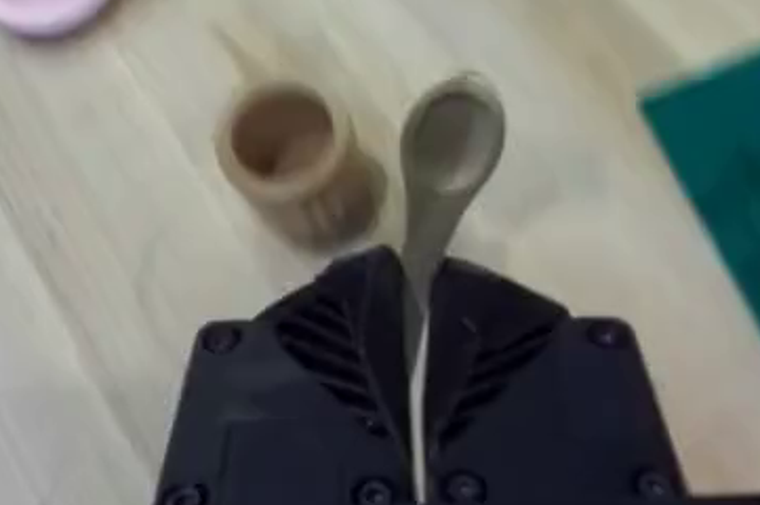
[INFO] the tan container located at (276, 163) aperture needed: 5 centimetres
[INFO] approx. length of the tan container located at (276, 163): 9 centimetres
